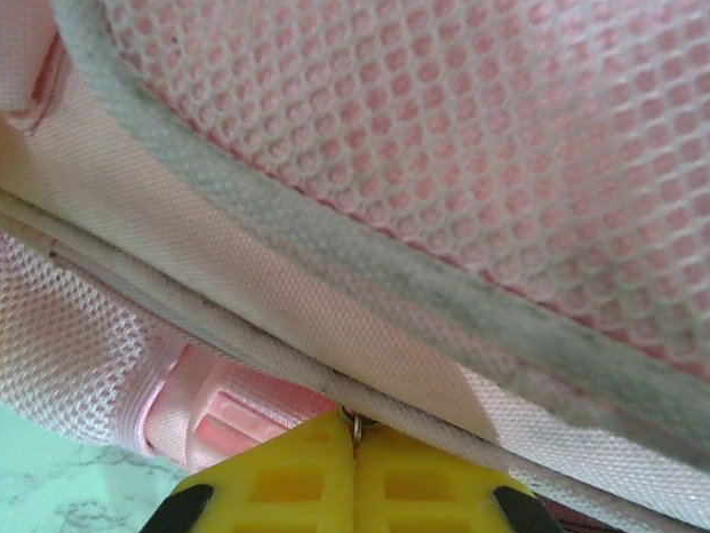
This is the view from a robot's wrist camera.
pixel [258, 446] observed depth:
77 mm
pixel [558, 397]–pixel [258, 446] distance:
49 mm
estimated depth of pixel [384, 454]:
74 mm
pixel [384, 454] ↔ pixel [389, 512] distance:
15 mm
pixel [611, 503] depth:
70 mm
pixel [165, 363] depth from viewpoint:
107 mm
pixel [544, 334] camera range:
61 mm
